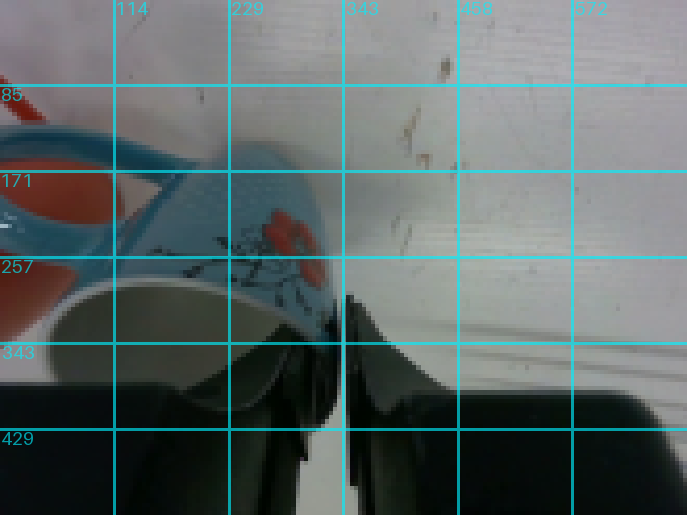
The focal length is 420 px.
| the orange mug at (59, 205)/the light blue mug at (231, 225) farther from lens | the orange mug |
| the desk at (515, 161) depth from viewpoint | 0.183m |
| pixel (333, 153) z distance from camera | 0.191m |
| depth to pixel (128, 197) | 0.211m |
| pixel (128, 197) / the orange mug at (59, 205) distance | 0.038m |
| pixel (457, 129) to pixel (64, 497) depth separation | 0.147m |
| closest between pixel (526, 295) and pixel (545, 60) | pixel (545, 60) |
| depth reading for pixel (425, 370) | 0.235m |
